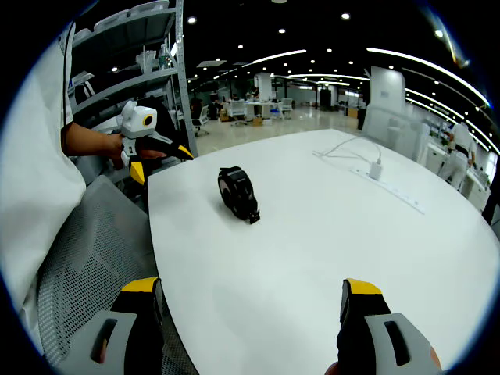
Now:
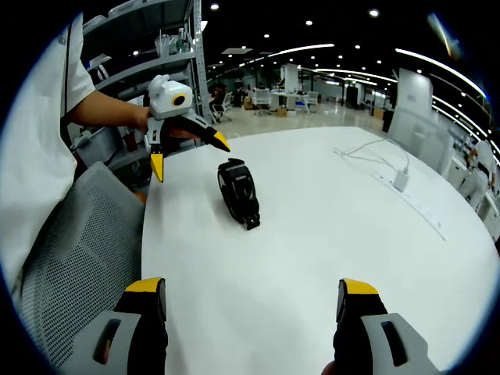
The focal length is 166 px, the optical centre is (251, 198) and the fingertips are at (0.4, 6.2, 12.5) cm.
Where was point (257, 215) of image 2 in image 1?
[257, 211]
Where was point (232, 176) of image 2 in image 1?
[234, 179]
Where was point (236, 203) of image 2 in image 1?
[238, 202]
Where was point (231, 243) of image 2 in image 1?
[238, 236]
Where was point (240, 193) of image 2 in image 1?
[242, 193]
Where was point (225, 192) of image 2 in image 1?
[227, 194]
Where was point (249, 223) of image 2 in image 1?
[251, 218]
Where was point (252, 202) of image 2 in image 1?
[252, 201]
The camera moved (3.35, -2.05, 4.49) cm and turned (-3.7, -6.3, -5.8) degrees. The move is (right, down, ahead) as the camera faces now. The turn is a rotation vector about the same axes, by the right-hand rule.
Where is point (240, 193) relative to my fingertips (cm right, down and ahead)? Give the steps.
In image 1: (242, 193)
Lens distortion: small
Without the rotation = (242, 193) rotated by (3.7, 6.3, 5.8) degrees = (261, 182)
Parallax in x = 261 - 240 = 21 px
Pixels from centre = 261 - 251 = 10 px
Depth = (focal length · move right - pixels from centre · move ahead) / parallax = (166 · 3.35 - 10 · 4.49) / 21 = (556.1 - 44.9) / 21 = 511.2 / 21 = 24.3 cm
Right of the camera = (x - centre x) · depth / focal length = (240 - 251) · 24.3 / 166 = -1.6 cm
Down from the camera = (y - centre y) · depth / focal length = (193 - 198) · 24.3 / 166 = -0.7 cm
From the fingertips = (right, down, depth) - fingertips = (-1.6, -0.7, 24.3) - (0.4, 6.2, 12.5) = (-2.0, -6.9, 11.8) cm
Between the fingers? no
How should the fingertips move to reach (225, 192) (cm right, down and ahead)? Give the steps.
In image 1: (227, 194)
Lens distortion: small
Without the rotation = (227, 194) rotated by (3.7, 6.3, 5.8) degrees = (246, 182)
Parallax in x = 246 - 225 = 21 px
Pixels from centre = 246 - 251 = -5 px
Depth = (focal length · move right - pixels from centre · move ahead) / parallax = (166 · 3.35 - (-5) · 4.49) / 21 = (556.1 - (-22.45)) / 21 = 578.55 / 21 = 27.5 cm
Right of the camera = (x - centre x) · depth / focal length = (225 - 251) · 27.5 / 166 = -4.3 cm
Down from the camera = (y - centre y) · depth / focal length = (192 - 198) · 27.5 / 166 = -1.0 cm
From the fingertips = (right, down, depth) - fingertips = (-4.3, -1.0, 27.5) - (0.4, 6.2, 12.5) = (-4.7, -7.2, 15.0) cm
Between the fingers? no
